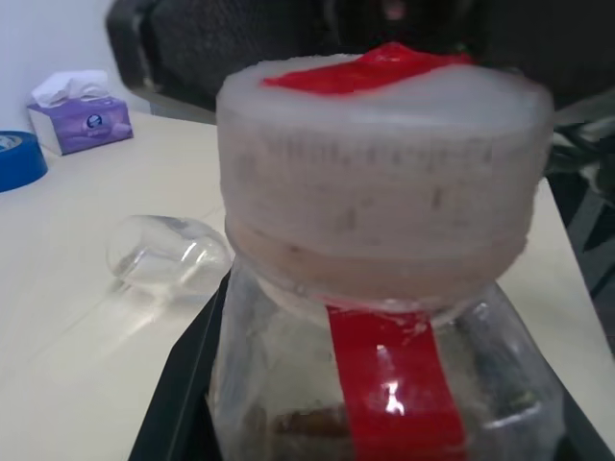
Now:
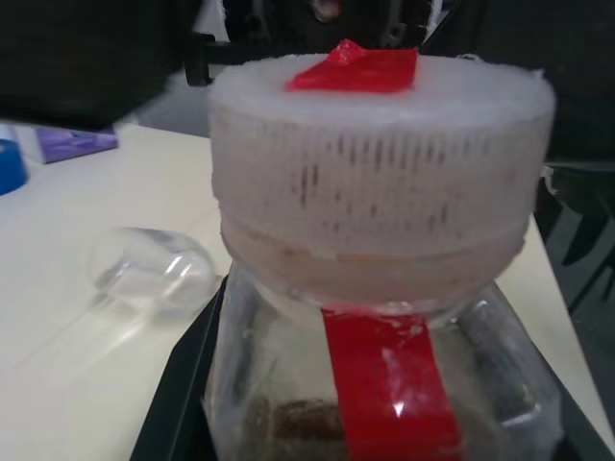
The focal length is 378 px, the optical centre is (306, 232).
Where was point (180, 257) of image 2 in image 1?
[195, 244]
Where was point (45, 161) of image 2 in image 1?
[62, 153]
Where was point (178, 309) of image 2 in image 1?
[194, 295]
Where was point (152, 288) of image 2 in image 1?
[168, 275]
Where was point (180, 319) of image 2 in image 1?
[195, 305]
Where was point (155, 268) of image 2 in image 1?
[171, 255]
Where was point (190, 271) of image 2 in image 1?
[205, 257]
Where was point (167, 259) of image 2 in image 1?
[183, 246]
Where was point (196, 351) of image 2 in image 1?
on the gripper
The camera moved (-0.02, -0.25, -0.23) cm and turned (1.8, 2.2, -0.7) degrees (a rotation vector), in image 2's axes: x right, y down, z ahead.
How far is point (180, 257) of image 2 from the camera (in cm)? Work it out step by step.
In image 1: (195, 244)
Lens distortion: small
Without the rotation = (195, 244) rotated by (-1.8, -2.2, 0.7) degrees = (179, 255)
Shift in y = 255 - 257 = -2 px, too small to triangulate
Depth by eye ≈ 27.6 cm
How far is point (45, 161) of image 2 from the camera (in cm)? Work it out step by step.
In image 1: (62, 153)
Lens distortion: small
Without the rotation = (62, 153) rotated by (-1.8, -2.2, 0.7) degrees = (43, 160)
Shift in x = 43 - 45 = -2 px, too small to triangulate
Depth by eye ≈ 53.9 cm
